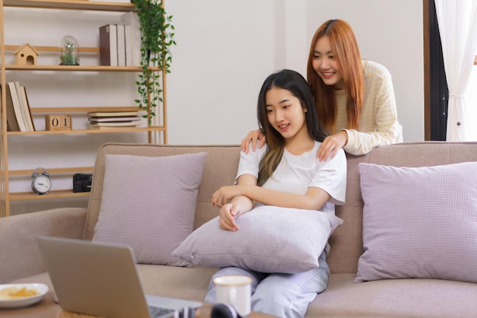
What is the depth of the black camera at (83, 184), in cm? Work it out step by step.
Opposite edges: (72, 182), (91, 182)
True size ≈ 11.1 cm
Apparent size = 91 - 72 = 19 px
Focal length ≈ 650 px
Depth = focal length * true size / apparent size = 650 * 11.1 / 19 = 379.7 cm
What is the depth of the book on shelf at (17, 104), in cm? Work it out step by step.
Opposite edges: (9, 81), (23, 131)
True size ≈ 28.1 cm
Apparent size = sqrt((23 - 9)^2 + (131 - 81)^2) = 52 px
Depth = focal length * true size / apparent size = 650 * 28.1 / 52 = 351.2 cm
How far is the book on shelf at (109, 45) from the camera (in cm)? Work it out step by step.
Opposite edges: (107, 24), (108, 65)
True size ≈ 24.1 cm
Apparent size = sqrt((108 - 107)^2 + (65 - 24)^2) = 41 px
Depth = focal length * true size / apparent size = 650 * 24.1 / 41 = 382.1 cm
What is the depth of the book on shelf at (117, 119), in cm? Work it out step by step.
Opposite edges: (88, 119), (140, 118)
True size ≈ 30.5 cm
Apparent size = sqrt((140 - 88)^2 + (119 - 118)^2) = 52 px
Depth = focal length * true size / apparent size = 650 * 30.5 / 52 = 381.2 cm
